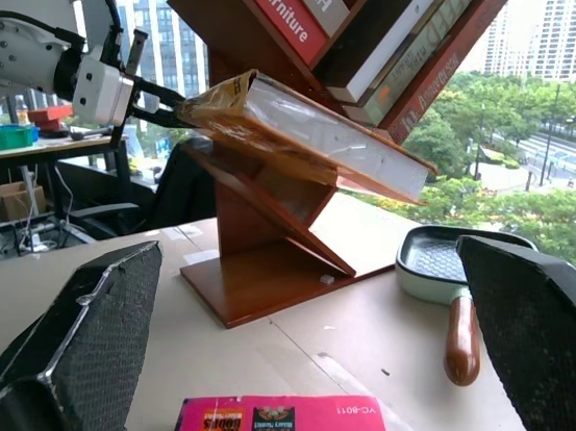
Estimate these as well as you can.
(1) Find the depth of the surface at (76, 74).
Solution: 35.2 cm
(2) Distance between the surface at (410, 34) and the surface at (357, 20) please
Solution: 6.2 cm
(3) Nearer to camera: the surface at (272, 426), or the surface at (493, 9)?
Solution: The surface at (272, 426)
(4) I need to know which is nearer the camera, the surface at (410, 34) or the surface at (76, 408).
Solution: The surface at (76, 408)
